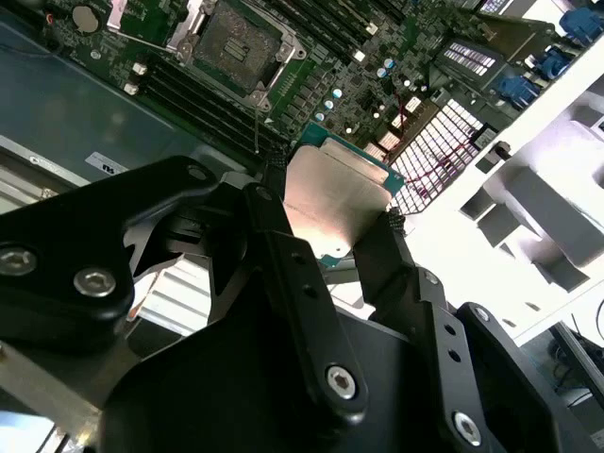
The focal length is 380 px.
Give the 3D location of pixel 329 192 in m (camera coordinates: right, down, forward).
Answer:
(0.011, -0.012, 0.143)

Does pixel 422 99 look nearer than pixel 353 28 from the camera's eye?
No

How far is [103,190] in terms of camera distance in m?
0.083

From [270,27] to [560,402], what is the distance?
313 mm

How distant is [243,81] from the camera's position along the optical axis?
1.084 ft

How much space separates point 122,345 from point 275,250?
0.036 metres

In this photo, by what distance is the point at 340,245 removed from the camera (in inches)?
6.18

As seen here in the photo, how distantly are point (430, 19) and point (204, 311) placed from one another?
44.2 centimetres

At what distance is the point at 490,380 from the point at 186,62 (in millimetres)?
325

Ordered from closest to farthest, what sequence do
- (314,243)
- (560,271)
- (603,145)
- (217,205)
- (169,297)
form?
(217,205), (314,243), (603,145), (560,271), (169,297)

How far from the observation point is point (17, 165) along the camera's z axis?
216mm

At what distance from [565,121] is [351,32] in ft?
0.753

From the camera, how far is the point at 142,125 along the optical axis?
33.8cm

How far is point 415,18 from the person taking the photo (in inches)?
11.92

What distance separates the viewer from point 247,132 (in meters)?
0.356

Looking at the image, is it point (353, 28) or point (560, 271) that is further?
point (560, 271)

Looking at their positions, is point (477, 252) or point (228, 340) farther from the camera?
point (477, 252)

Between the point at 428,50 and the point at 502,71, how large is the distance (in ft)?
0.361

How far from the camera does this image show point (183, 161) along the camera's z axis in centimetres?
10.6

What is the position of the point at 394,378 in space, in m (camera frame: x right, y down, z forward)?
(0.020, 0.032, 0.077)

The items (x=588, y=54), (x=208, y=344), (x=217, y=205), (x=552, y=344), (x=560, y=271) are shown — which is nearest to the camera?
(x=208, y=344)

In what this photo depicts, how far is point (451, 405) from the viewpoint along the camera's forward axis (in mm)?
70

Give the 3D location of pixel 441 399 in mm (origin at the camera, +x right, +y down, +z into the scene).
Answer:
(27, 33, 70)
